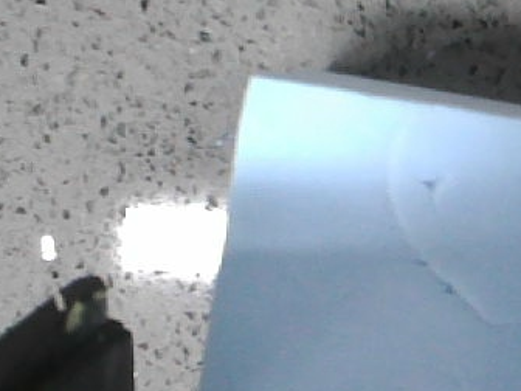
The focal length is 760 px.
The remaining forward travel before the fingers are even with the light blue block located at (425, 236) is 0.2 inches.
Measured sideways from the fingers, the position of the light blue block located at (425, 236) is 0.3 inches right.
